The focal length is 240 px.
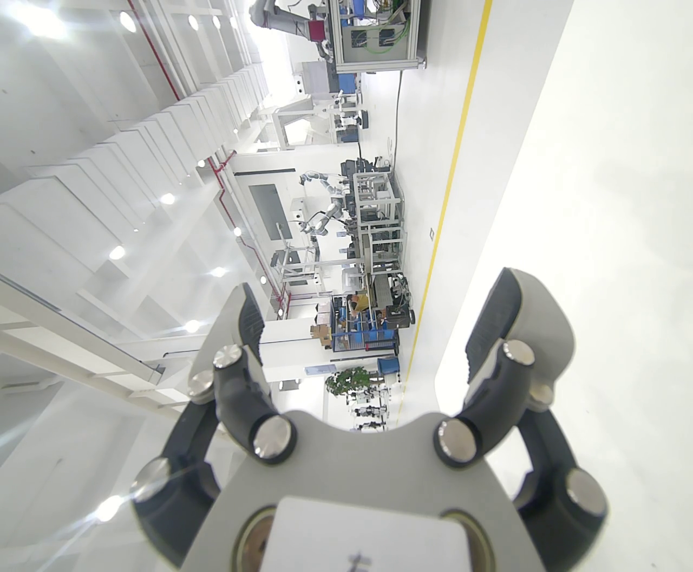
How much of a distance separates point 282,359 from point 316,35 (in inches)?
230.26

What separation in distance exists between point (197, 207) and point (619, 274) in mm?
6085

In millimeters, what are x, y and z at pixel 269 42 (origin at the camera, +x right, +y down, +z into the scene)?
(-2427, -5573, 5979)

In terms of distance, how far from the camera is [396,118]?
3.813m

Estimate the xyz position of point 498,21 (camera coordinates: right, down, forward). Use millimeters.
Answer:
(745, -1391, 1362)

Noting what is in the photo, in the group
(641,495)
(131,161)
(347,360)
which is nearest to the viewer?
(641,495)

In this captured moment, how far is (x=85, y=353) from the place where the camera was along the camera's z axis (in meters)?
3.381

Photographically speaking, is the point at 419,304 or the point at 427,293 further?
the point at 419,304

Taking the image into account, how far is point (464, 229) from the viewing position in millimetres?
2019

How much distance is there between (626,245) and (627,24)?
6.77 inches

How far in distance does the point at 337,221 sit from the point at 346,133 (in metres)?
3.403

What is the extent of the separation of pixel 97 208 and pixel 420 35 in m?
4.329

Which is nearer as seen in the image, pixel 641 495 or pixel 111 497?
pixel 641 495

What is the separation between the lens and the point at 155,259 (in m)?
4.044

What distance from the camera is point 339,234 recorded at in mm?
4205

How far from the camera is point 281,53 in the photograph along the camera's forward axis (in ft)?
19.885

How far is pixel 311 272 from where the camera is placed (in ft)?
16.048

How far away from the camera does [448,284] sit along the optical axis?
2.445 meters

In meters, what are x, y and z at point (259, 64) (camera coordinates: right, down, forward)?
(-2.722, -5.124, 6.098)

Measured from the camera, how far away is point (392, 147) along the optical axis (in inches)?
169.79

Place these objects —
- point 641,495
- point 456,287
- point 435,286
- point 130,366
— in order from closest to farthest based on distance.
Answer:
point 641,495 < point 456,287 < point 435,286 < point 130,366

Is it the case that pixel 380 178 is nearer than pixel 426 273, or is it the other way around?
pixel 426 273

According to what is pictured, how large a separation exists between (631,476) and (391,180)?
4504 millimetres
